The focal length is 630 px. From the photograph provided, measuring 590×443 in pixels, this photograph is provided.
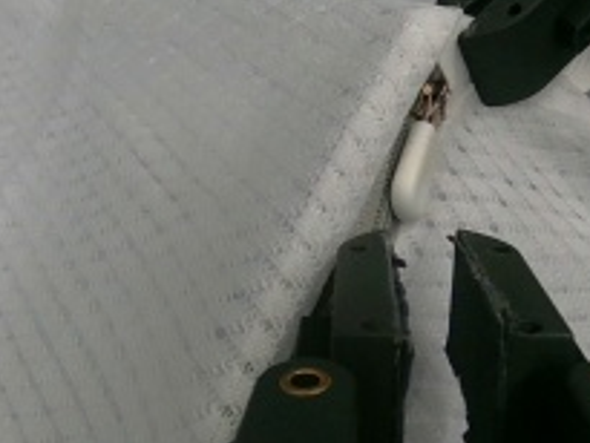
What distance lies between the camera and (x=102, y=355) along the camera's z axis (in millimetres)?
148

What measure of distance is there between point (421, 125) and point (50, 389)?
101 millimetres

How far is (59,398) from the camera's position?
142 mm

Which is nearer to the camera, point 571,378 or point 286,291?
point 571,378

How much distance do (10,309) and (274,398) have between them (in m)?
0.11

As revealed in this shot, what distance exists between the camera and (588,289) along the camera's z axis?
5.92 inches

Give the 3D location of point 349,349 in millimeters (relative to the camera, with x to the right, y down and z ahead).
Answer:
(7, 16, 76)

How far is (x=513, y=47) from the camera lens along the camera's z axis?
0.13m

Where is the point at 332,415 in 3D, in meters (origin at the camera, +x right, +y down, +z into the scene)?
(0.004, 0.020, 0.064)

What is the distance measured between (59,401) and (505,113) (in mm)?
122

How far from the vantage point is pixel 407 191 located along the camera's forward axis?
130 mm

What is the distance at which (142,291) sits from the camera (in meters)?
0.15

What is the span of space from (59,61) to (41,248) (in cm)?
7.7

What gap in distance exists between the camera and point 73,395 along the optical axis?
142 mm

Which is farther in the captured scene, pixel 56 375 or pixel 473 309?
pixel 56 375

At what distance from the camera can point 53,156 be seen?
0.619 feet

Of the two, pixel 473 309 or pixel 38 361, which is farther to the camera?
pixel 38 361

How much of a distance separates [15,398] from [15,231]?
0.05m

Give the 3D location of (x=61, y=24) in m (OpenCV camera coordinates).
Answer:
(-0.080, -0.068, 0.229)

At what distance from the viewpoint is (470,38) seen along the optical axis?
0.13 m

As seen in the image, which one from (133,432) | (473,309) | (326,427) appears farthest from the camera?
(133,432)

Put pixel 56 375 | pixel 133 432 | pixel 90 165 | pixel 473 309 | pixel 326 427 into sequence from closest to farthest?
pixel 326 427
pixel 473 309
pixel 133 432
pixel 56 375
pixel 90 165

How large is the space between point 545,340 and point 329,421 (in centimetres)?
2.8
